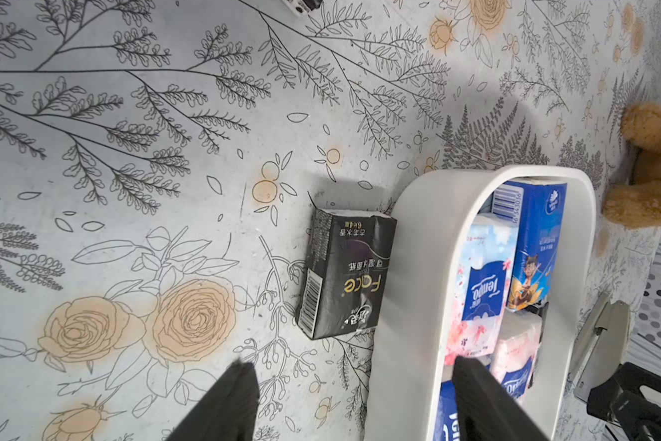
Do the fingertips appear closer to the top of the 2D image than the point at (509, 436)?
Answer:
Yes.
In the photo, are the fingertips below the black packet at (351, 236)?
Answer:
Yes.
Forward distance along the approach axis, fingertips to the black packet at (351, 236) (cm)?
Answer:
8 cm.
